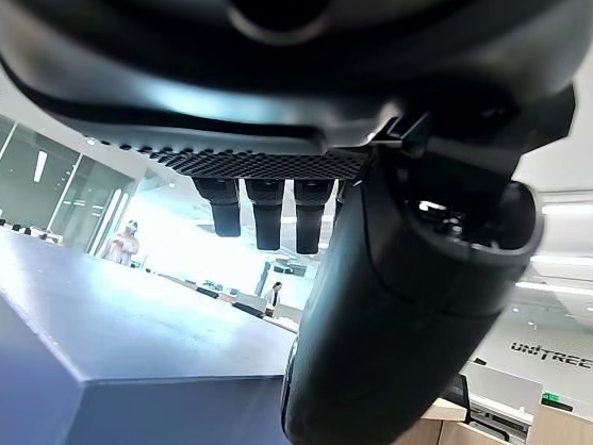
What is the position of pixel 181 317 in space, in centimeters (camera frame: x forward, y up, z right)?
(13.3, -4.0, -4.8)

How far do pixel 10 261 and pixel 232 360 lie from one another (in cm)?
11.0

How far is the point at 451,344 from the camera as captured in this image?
0.060 meters

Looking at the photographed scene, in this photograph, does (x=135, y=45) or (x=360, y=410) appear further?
(x=360, y=410)

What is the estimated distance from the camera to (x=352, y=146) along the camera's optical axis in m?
0.066

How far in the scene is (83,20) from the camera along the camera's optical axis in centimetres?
4.6

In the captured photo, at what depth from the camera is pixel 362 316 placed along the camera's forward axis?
0.061m

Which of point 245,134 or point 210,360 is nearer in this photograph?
point 245,134

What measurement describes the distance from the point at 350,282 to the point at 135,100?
5.0cm

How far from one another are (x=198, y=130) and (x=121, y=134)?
0.050 feet

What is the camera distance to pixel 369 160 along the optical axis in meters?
0.063

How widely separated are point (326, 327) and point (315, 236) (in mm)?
100

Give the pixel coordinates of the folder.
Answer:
[70, 327]

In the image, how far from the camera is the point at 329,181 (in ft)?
0.355

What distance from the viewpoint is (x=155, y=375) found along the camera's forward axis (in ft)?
0.222

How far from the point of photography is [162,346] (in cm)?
8.9

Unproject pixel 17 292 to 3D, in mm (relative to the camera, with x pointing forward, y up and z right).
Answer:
(94, -20, -82)
